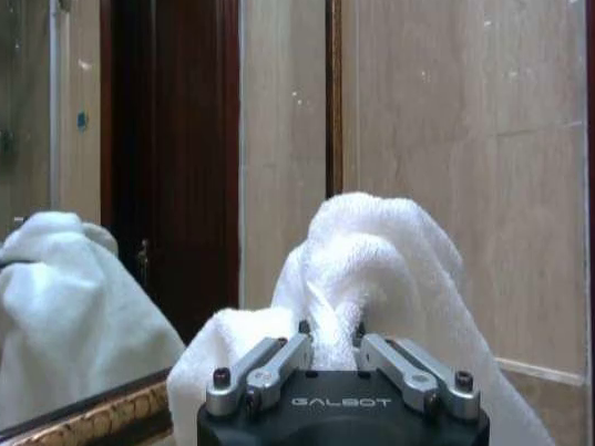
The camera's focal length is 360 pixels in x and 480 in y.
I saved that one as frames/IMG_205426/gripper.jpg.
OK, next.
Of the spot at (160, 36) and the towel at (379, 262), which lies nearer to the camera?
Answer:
It looks like the towel at (379, 262) is nearer.
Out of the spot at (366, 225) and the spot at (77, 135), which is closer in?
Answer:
Pretty sure it's the spot at (366, 225).
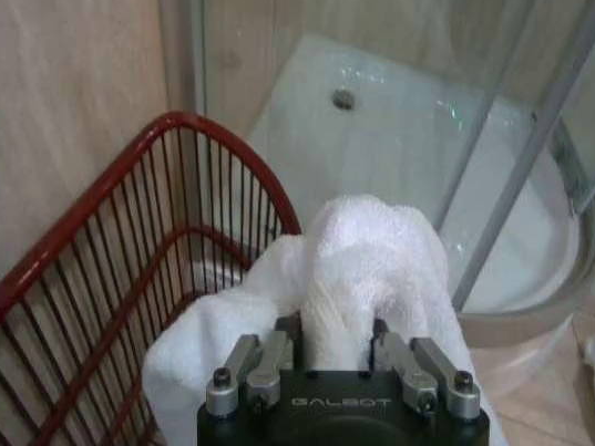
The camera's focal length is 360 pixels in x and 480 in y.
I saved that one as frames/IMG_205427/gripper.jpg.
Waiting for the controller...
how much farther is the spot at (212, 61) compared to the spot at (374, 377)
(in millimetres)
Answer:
Just about 351 millimetres.
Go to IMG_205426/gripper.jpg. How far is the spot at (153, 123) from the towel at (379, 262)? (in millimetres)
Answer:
Looks like 1422 millimetres.
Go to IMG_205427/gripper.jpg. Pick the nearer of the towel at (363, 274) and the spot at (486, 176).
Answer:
The towel at (363, 274) is nearer.
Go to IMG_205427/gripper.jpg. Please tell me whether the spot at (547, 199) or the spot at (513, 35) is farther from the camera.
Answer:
I'd go with the spot at (547, 199).
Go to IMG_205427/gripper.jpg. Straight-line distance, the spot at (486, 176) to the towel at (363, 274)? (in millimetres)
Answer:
Best guess: 371 millimetres.
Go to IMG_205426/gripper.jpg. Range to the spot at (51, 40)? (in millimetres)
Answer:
Around 1658 millimetres.
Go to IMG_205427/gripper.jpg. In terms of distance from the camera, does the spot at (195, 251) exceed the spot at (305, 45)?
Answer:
Yes
